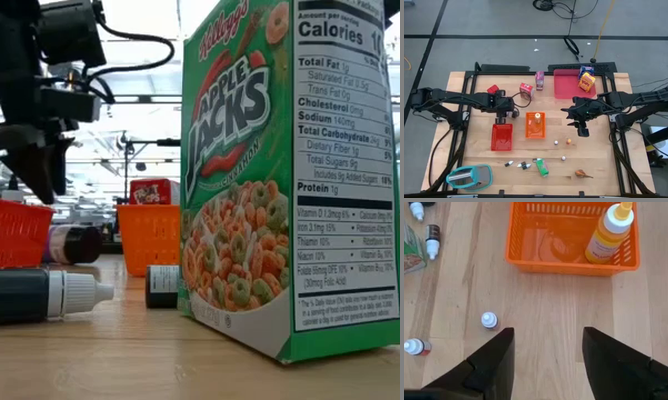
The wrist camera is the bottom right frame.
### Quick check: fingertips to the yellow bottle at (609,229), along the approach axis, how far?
Roughly 17.6 cm.

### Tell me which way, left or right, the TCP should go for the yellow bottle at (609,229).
I'm going with right.

